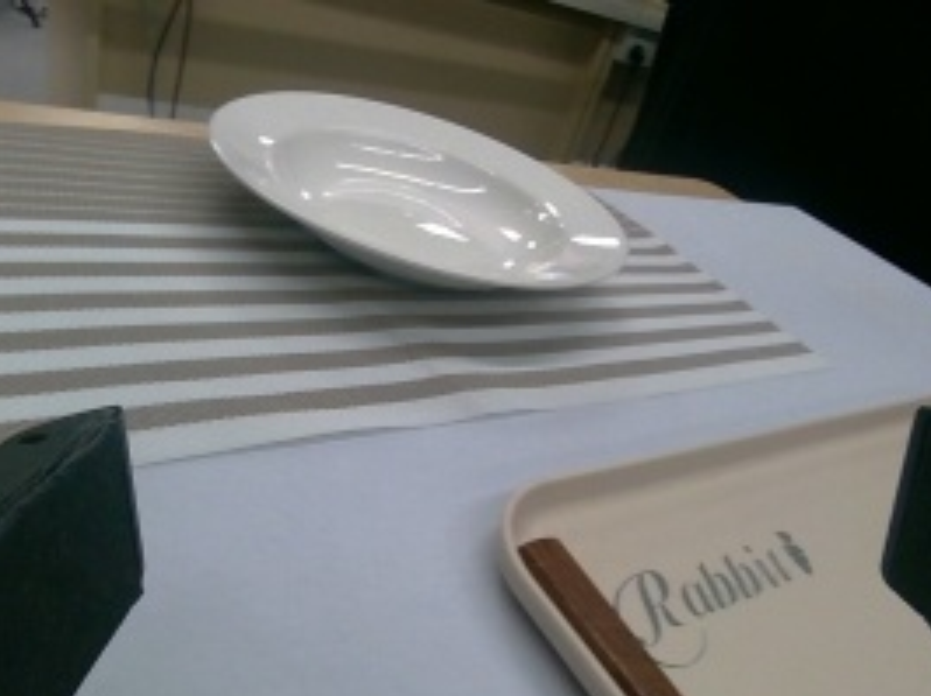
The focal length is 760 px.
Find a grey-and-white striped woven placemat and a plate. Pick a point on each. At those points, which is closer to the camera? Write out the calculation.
Grey-and-white striped woven placemat: at (68, 271), depth ~ 28.2 cm
Plate: at (428, 201), depth ~ 42.7 cm
Depths: 28.2 < 42.7
Closer to the camera: grey-and-white striped woven placemat
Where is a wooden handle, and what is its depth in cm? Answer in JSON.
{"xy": [649, 690], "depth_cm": 18.8}
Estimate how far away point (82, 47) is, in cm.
140.8
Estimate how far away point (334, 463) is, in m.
0.24
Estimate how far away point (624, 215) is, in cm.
54.8
